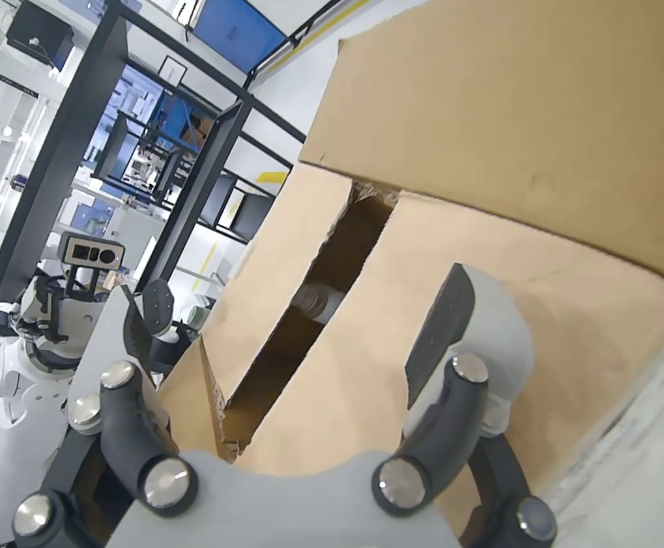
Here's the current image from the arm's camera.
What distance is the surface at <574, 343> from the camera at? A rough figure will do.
around 11 cm

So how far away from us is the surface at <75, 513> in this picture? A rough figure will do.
around 6 cm

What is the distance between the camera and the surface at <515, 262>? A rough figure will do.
around 13 cm

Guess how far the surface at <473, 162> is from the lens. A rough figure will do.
around 15 cm

